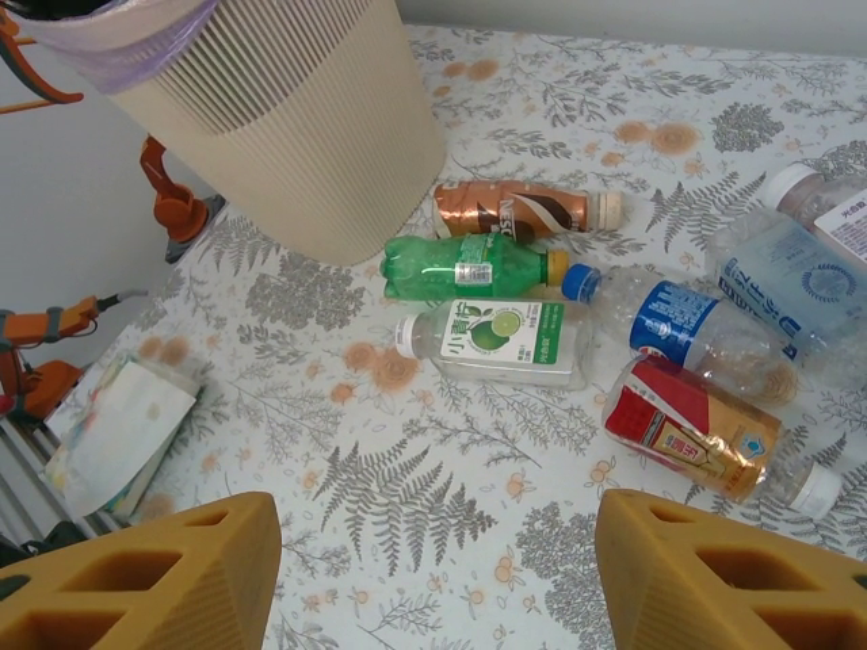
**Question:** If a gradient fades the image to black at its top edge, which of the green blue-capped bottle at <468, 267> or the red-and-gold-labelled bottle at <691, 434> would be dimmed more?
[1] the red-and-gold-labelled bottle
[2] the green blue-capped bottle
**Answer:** 2

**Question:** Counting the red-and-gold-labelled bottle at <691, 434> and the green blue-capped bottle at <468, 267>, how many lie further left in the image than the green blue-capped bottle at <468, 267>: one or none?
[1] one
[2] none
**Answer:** 2

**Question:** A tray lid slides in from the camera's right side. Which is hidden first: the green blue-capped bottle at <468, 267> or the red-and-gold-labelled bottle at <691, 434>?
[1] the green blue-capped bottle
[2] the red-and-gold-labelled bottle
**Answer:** 2

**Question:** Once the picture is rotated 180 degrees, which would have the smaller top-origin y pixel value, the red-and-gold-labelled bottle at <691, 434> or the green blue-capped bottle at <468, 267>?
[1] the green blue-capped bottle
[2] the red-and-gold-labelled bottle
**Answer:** 2

